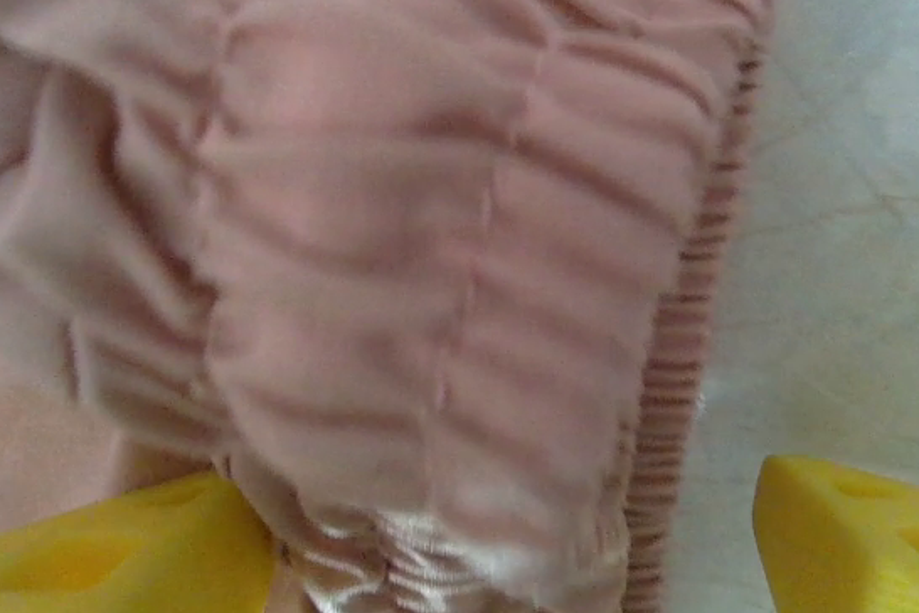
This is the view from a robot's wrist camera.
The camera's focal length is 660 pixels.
Query: The distance from the gripper fingertips to the gathered elastic waist seen at <480, 261> is what?
A. 5 cm
B. 3 cm
Result: A.
